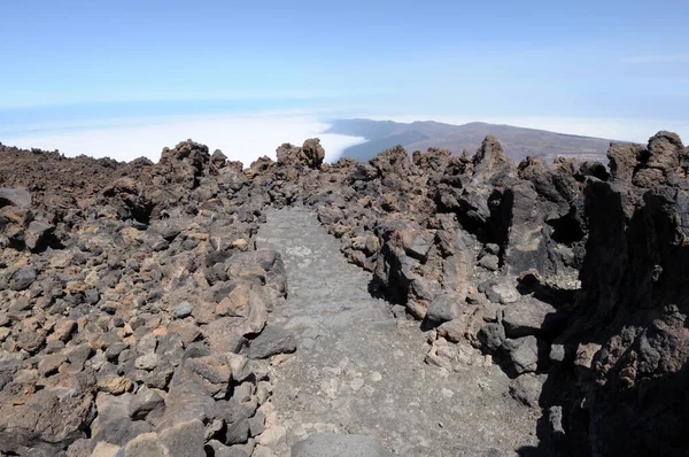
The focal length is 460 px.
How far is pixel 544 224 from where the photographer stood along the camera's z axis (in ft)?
32.2

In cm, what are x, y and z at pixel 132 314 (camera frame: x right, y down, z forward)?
(-389, 157, 853)

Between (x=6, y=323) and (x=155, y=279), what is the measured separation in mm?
2753

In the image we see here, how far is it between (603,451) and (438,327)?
13.5 ft

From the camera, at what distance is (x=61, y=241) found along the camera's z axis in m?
11.8

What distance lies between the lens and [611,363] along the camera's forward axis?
15.8ft

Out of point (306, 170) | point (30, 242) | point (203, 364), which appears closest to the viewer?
point (203, 364)

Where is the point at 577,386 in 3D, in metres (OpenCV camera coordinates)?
(3.10, 2.11, 6.19)

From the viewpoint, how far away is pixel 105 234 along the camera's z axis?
40.7ft

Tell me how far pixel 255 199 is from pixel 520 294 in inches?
519

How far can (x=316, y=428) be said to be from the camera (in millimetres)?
6398

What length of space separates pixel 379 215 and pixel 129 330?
10.0 metres

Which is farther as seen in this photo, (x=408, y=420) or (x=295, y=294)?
(x=295, y=294)

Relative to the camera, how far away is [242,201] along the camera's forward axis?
18641 millimetres

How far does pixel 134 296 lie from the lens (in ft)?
29.4

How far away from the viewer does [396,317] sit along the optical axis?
910 cm

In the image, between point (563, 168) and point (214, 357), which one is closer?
point (214, 357)

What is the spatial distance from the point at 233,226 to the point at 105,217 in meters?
4.46

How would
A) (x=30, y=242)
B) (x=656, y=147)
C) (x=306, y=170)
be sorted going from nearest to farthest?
(x=656, y=147) → (x=30, y=242) → (x=306, y=170)

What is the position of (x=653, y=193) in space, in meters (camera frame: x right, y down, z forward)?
(3.32, -0.38, 4.98)

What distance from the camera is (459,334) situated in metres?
7.88

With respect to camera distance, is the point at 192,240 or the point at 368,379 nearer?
the point at 368,379

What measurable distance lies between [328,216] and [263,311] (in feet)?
26.4
